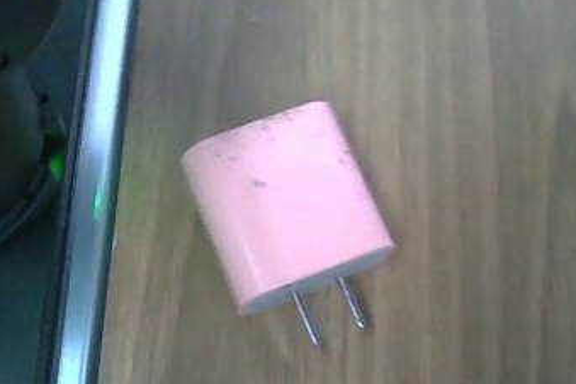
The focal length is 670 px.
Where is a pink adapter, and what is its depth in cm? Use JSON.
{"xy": [288, 211], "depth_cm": 16.2}
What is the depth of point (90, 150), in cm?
19.2
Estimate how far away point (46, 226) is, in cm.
17.8
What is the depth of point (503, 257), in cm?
18.9
